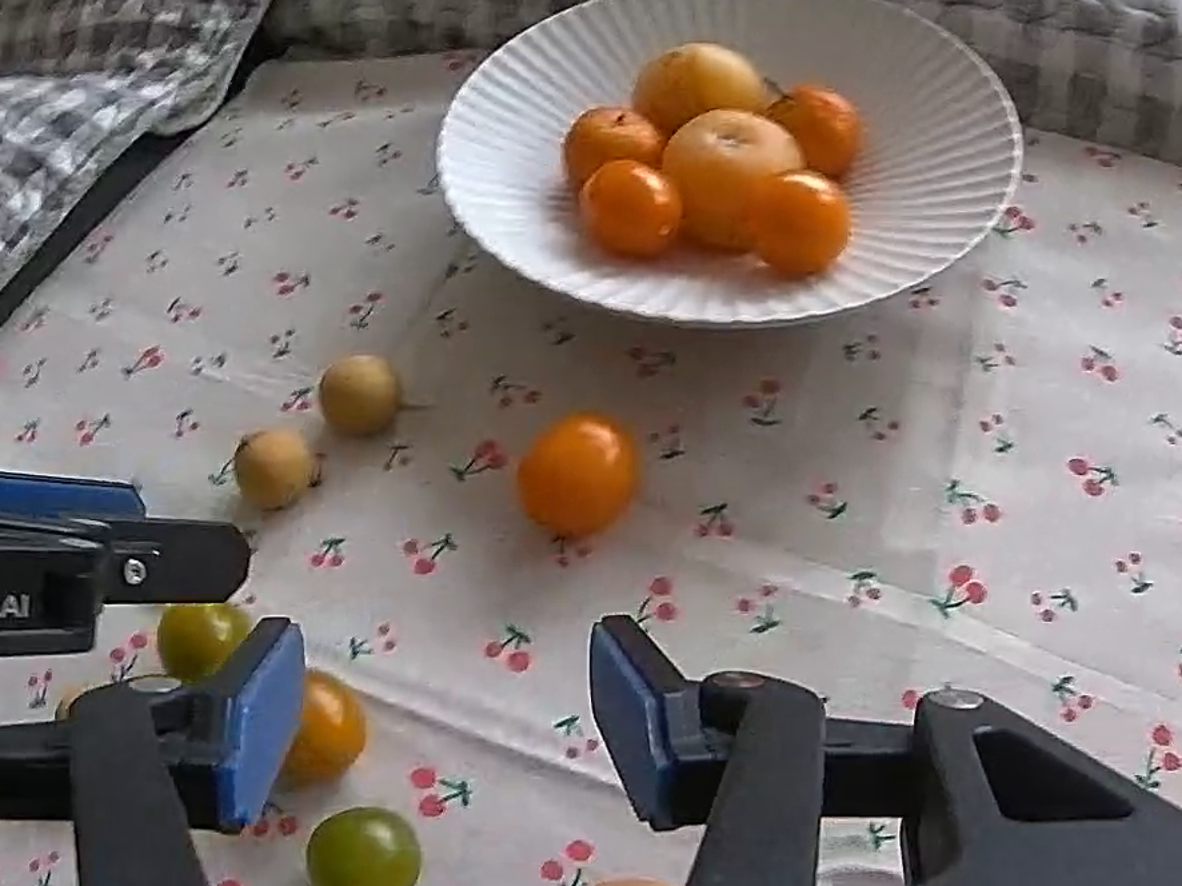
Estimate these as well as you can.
After a left-right flip of the image, is the orange fruit seen at 579,473 to the left or right of the green fruit seen at 363,855? left
To tow the cherry-print cloth seen at 1121,515 toward the nearer side edge of the picture, do you pull it right? yes
Were the white ribbed bowl seen at 947,128 exchanged with an item placed at the very middle of the picture, in which direction, right or left, would the white ribbed bowl seen at 947,128 be carried? left
If the image is covered over from the top downward, is the orange fruit seen at 579,473 hidden before the green fruit seen at 363,855? yes
